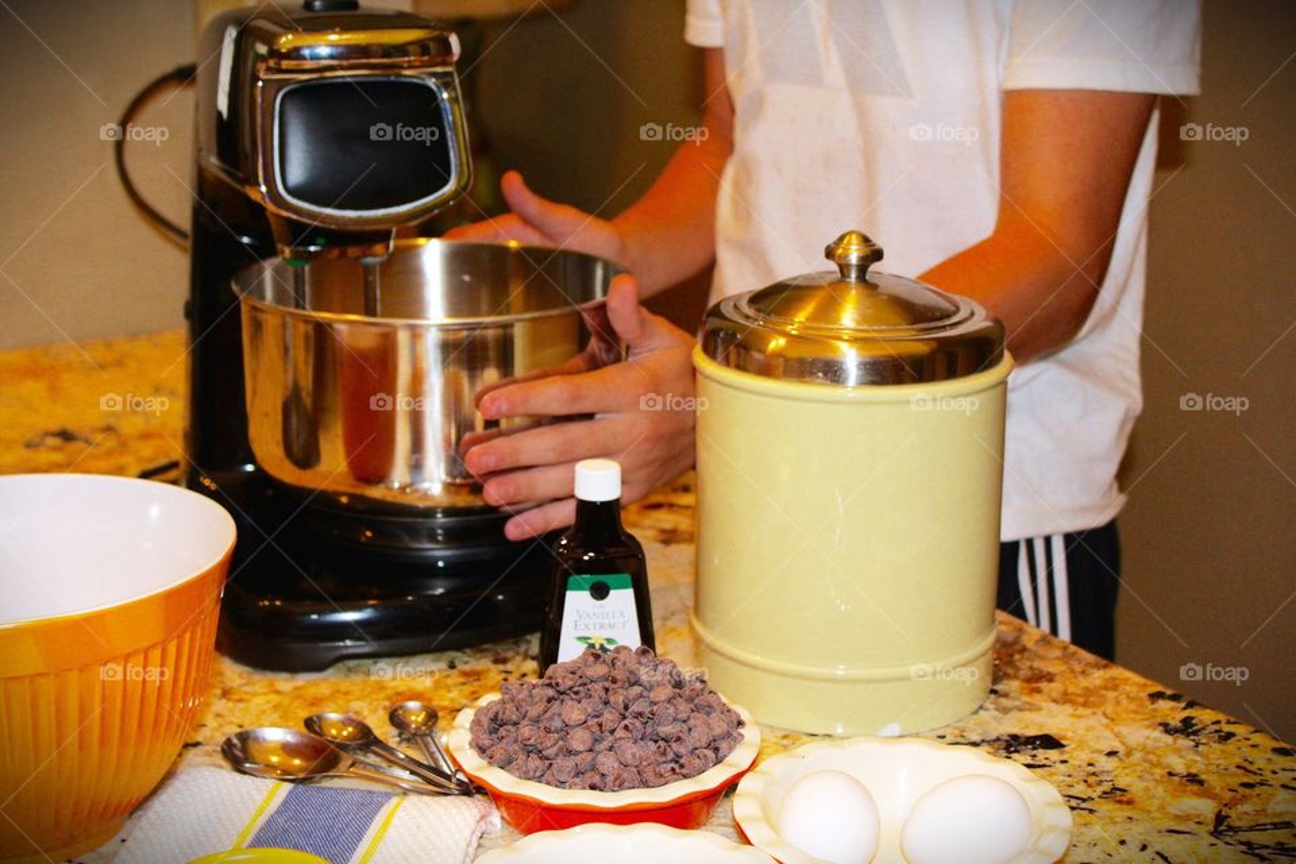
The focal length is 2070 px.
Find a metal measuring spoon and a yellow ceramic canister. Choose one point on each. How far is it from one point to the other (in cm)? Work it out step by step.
Metal measuring spoon: at (301, 759), depth: about 103.0 cm
Yellow ceramic canister: at (851, 500), depth: about 104.0 cm
Gap across the image: about 30.3 cm
Depth gap = 104.0 - 103.0 = 1.0 cm
Distance = sqrt(gap across the image^2 + depth gap^2) = sqrt(30.3^2 + 1.0^2) = 30.3 cm
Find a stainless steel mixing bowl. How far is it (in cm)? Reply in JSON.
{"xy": [402, 361], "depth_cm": 111.9}
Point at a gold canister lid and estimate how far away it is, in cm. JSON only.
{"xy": [853, 326], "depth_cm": 103.4}
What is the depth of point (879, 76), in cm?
136.5
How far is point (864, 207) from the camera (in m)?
1.40
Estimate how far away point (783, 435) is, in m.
1.04
